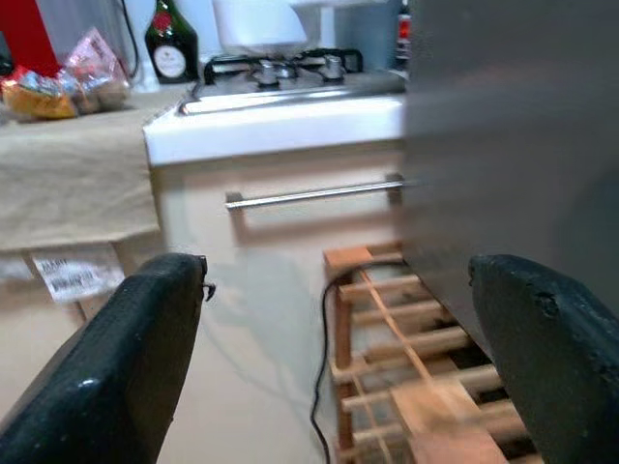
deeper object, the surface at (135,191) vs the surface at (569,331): the surface at (135,191)
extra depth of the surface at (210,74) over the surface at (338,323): 0.114 m
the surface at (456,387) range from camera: 0.276 m
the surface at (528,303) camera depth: 0.076 m
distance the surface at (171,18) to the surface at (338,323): 0.623 m
